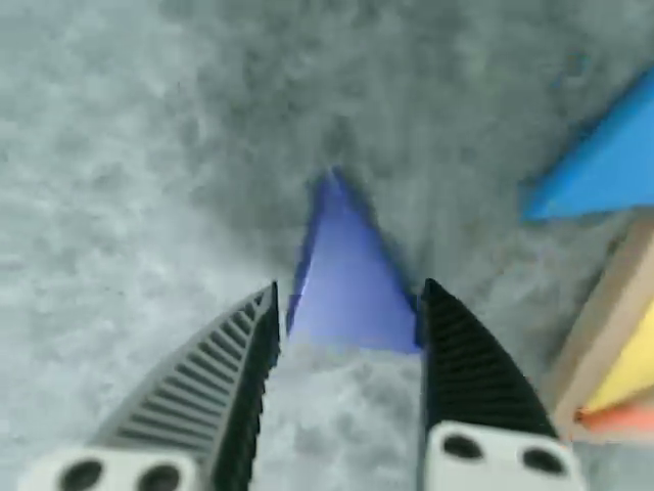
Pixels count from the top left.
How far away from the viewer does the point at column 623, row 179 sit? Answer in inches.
It's about 4.0in away.
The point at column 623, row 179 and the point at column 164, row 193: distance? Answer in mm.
Around 102mm.
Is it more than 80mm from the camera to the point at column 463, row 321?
Yes
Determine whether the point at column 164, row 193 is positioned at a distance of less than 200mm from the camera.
Yes
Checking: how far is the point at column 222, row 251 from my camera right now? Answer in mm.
About 115mm from the camera.
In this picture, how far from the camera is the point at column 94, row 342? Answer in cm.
The camera is 13.0cm from the point at column 94, row 342.
